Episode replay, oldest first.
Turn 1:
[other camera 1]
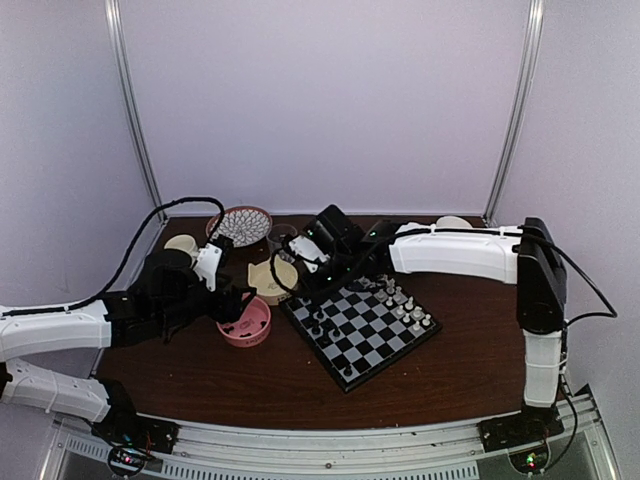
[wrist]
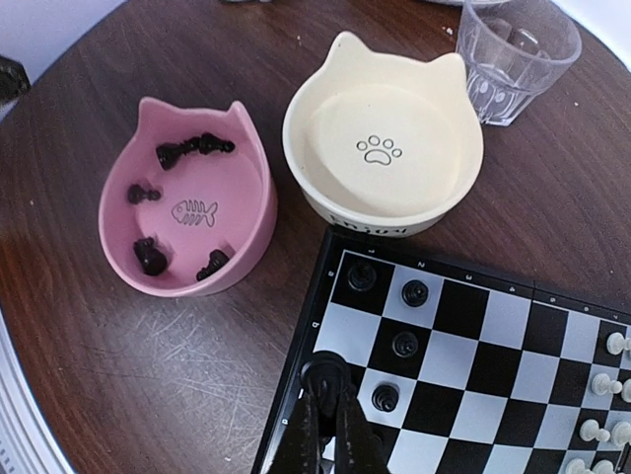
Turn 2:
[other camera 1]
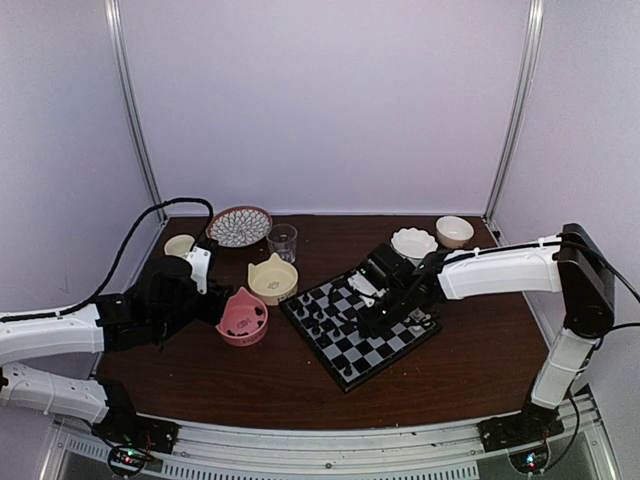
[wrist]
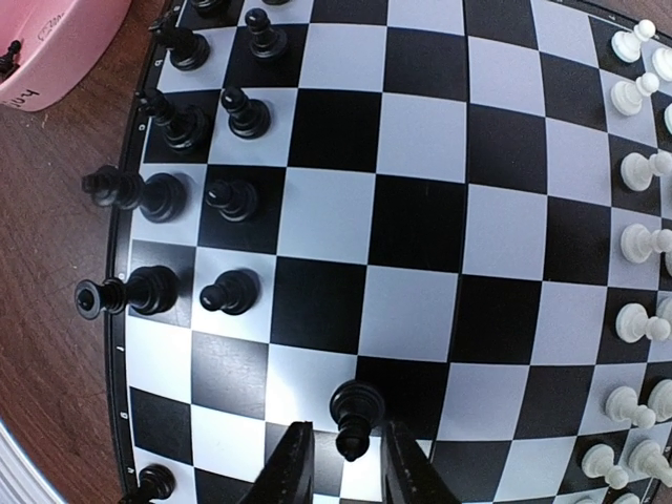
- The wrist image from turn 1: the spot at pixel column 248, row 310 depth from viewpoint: 21.5cm
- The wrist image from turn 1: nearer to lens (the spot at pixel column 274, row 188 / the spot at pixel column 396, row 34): the spot at pixel column 274, row 188
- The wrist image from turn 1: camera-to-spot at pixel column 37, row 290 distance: 23.4cm
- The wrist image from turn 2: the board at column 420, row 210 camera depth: 12.0cm
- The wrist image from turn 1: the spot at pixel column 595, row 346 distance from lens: 16.9cm
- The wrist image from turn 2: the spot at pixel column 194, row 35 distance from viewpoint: 12.1cm
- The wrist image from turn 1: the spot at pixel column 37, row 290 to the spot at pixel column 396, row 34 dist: 41.1cm
